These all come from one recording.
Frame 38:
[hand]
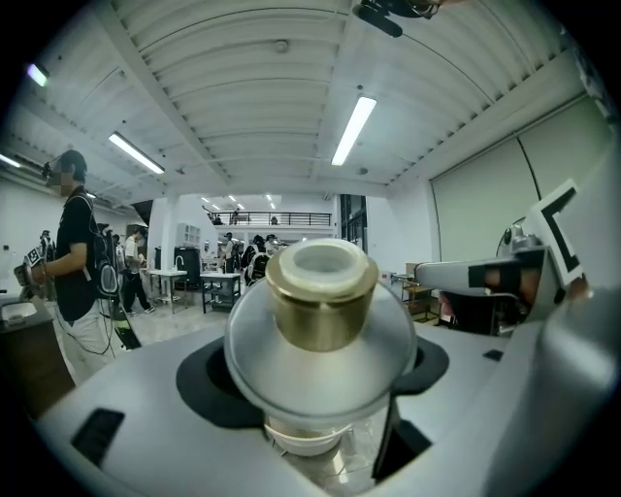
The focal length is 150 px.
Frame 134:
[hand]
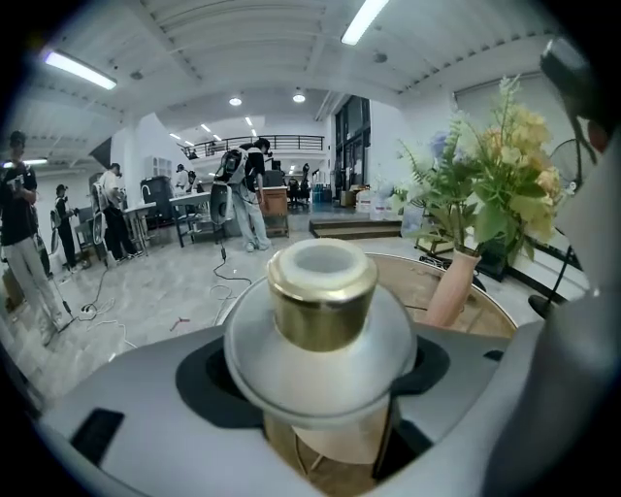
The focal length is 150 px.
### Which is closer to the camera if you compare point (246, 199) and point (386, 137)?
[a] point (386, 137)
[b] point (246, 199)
b

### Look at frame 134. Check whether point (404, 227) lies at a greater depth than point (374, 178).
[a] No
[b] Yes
a

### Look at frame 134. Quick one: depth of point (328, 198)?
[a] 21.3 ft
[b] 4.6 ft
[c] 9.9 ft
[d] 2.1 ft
a

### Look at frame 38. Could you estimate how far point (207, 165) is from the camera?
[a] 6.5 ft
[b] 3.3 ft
a

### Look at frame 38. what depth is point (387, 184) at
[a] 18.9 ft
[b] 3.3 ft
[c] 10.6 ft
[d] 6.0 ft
c

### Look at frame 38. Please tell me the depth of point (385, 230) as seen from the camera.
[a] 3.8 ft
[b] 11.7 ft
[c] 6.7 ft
b

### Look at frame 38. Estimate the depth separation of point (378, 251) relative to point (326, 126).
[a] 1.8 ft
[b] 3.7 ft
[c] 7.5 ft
c

